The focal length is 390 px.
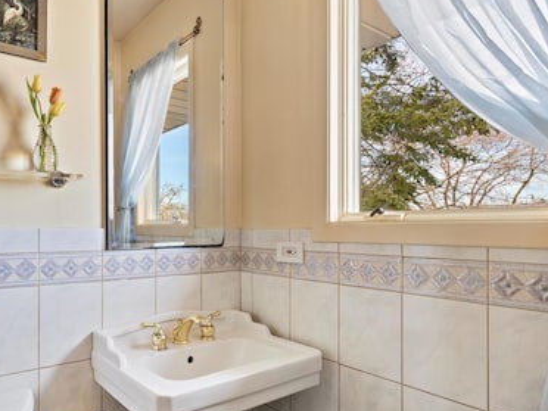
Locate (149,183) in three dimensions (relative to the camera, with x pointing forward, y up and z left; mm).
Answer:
(1395, 81, 465)

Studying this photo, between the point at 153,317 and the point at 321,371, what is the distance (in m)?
0.60

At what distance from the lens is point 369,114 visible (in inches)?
54.8

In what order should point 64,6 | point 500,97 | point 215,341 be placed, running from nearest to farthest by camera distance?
point 500,97
point 64,6
point 215,341

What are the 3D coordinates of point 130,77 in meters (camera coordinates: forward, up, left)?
(1.34, 0.45, 0.51)

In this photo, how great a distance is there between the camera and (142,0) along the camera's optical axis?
1388mm

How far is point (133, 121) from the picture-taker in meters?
1.36

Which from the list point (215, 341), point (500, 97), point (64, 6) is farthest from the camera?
point (215, 341)

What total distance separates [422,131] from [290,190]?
45cm

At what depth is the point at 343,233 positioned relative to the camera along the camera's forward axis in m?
1.32

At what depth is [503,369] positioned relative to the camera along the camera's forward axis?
1.02m

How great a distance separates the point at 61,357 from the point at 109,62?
0.98m

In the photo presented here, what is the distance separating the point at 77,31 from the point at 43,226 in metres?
0.64

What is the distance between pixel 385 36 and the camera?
1.36m

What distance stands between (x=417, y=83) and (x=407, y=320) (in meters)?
0.69

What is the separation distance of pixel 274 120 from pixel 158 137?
449 mm

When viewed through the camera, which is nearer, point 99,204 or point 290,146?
point 99,204

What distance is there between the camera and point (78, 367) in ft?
3.75

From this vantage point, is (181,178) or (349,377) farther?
(181,178)

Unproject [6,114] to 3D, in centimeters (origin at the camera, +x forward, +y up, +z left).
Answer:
(104, 27, 78)

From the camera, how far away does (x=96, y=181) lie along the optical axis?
48.2 inches

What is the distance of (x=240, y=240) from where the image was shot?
1663mm

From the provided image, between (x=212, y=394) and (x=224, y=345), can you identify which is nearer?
(x=212, y=394)
